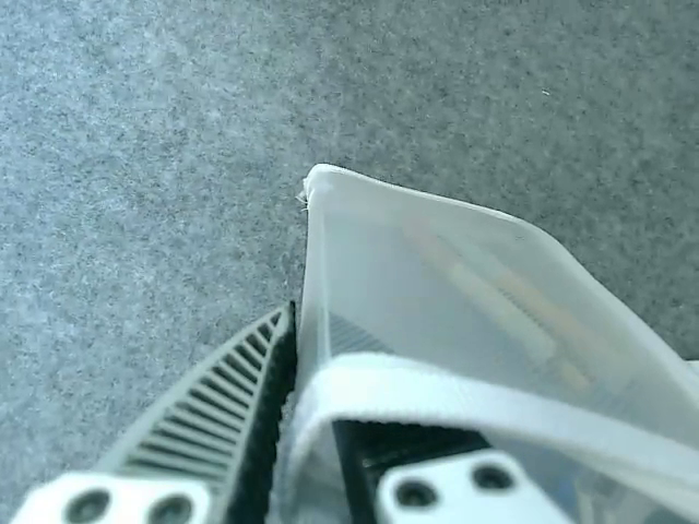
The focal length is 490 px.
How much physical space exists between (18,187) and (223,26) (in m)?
0.135

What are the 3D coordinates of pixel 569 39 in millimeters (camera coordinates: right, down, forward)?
(129, -134, 291)

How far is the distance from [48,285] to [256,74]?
15.1 cm

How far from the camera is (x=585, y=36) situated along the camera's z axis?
29.3 cm

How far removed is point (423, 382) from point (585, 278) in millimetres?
193

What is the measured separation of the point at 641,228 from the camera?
0.274m

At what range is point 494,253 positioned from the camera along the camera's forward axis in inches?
9.82

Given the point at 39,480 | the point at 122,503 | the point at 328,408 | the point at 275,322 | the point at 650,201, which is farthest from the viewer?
the point at 650,201

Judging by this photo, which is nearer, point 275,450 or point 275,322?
point 275,450

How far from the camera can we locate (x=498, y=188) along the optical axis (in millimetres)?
270

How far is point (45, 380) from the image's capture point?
232 millimetres

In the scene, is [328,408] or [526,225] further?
[526,225]

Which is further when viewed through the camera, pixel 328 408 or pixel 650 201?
pixel 650 201

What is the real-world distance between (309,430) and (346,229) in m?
0.148

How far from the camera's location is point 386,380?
9.7 centimetres

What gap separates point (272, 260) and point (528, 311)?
127 mm

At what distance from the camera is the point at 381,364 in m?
0.102

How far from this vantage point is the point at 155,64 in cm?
26.4

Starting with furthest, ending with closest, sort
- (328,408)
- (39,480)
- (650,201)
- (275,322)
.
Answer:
(650,201), (39,480), (275,322), (328,408)

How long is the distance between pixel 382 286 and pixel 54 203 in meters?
0.169

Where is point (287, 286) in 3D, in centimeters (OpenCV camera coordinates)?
(-3.1, 1.0, 25.0)

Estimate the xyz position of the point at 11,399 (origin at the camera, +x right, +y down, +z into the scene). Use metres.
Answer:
(-0.157, 0.061, 0.229)

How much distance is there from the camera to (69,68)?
25.9 centimetres
